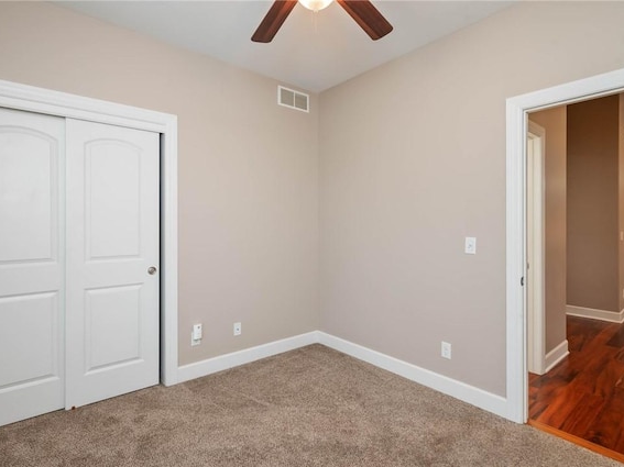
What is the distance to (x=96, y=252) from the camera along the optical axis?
2568 millimetres

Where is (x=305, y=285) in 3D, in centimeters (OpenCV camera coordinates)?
(-7, 56, 380)

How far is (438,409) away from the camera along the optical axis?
97.8 inches

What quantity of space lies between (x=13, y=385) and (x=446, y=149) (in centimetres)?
340

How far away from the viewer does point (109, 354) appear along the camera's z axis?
8.62 feet

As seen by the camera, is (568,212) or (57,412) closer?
(57,412)

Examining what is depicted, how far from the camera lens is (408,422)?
2315 mm

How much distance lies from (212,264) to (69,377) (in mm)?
1268

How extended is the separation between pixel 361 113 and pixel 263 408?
8.76 feet

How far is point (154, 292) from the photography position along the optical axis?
285cm

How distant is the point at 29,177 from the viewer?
231 cm

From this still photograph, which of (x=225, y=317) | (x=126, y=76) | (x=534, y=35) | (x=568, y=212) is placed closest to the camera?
(x=534, y=35)

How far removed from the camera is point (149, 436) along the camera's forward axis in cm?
215

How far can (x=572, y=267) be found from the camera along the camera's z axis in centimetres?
504

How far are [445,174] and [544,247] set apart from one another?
1216 mm

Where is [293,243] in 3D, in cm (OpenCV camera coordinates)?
(-19, 10, 369)

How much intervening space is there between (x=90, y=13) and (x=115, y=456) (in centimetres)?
283

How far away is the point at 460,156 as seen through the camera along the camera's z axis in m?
2.64

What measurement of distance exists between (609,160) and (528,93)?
3537mm

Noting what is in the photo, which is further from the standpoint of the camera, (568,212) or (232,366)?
(568,212)

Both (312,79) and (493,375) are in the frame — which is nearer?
(493,375)

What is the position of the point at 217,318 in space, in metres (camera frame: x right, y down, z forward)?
(-0.84, 0.75, 3.14)

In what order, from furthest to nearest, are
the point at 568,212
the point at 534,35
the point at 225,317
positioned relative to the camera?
the point at 568,212 → the point at 225,317 → the point at 534,35
